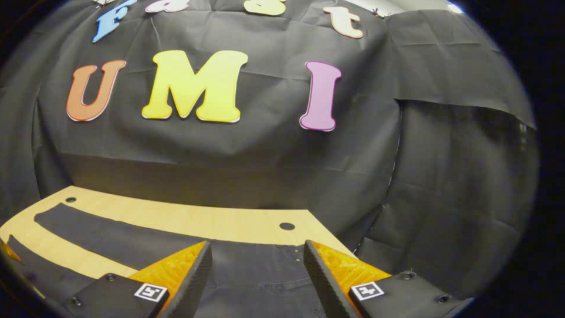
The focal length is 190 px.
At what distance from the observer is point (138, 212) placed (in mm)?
497

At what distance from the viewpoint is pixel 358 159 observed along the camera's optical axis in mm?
847

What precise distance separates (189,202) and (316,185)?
1.779 feet

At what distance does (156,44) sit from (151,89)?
0.238 metres

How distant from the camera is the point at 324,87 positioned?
0.723 m

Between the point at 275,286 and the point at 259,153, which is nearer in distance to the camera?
the point at 275,286

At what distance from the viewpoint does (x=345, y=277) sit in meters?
0.081

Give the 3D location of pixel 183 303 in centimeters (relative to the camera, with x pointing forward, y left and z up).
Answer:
(5.5, 4.4, -7.9)

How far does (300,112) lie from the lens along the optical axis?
27.57 inches

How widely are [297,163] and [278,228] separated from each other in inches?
11.73

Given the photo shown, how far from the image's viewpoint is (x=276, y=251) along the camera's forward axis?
1.433 ft

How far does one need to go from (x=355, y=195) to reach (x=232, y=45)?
918 mm

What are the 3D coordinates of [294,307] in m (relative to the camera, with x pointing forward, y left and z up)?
(0.241, -0.035, -0.302)

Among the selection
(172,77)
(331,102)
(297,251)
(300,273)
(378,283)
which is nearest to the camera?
(378,283)

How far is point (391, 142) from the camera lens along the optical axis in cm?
84.8

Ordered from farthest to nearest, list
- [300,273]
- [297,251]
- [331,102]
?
1. [331,102]
2. [297,251]
3. [300,273]

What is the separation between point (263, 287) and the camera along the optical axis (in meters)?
0.291

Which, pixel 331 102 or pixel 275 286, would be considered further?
pixel 331 102

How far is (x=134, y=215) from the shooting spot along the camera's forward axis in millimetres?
467

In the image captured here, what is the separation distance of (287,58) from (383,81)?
530mm

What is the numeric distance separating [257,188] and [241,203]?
0.100 m

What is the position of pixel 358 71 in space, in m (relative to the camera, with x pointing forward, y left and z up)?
(0.782, -0.388, 0.483)

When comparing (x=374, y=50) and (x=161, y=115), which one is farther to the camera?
(x=374, y=50)
